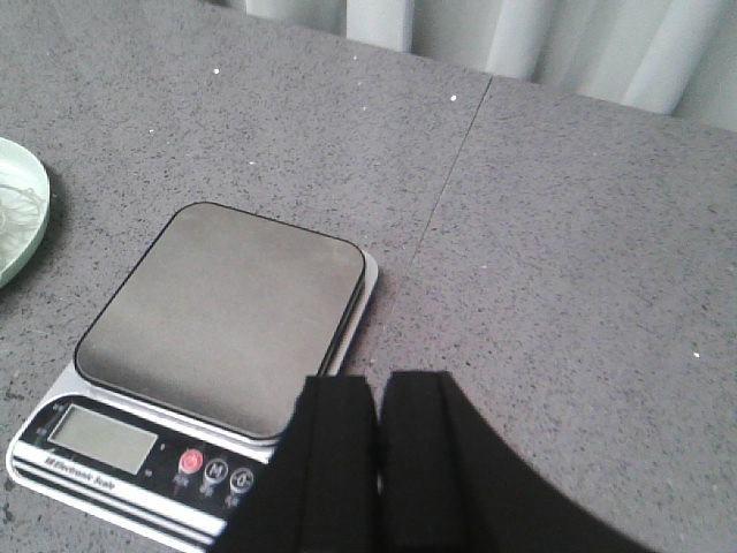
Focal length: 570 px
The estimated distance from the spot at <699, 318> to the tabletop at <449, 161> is 22.1 cm.
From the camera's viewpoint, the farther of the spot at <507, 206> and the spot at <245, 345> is the spot at <507, 206>.
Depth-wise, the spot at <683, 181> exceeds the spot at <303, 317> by 13.9 cm.
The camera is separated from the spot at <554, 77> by 56.8 cm.
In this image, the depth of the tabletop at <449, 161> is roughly 48.5 cm.
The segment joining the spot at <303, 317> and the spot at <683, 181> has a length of 35.0 cm.
